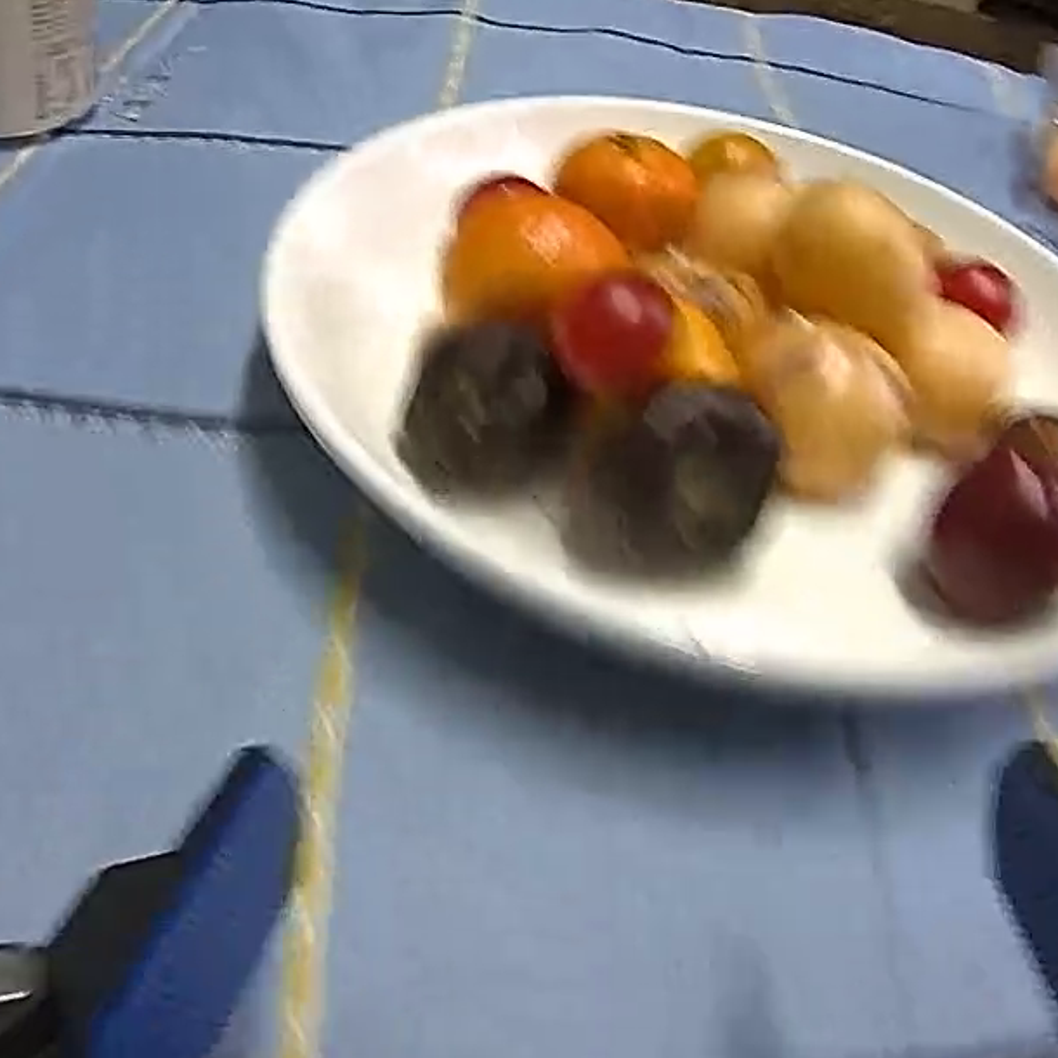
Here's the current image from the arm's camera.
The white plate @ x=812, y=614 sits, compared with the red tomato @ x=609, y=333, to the right in the photo.
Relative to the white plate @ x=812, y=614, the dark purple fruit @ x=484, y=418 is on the left in the image.
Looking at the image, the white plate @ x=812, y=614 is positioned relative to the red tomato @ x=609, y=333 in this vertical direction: down.
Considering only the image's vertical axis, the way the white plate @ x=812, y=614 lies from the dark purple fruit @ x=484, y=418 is down.
